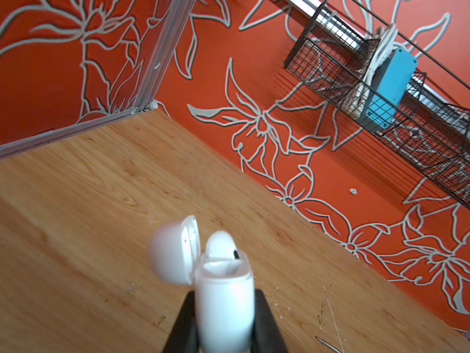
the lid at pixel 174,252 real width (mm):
19
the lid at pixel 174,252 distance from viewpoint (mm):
82
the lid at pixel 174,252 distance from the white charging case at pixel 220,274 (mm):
18
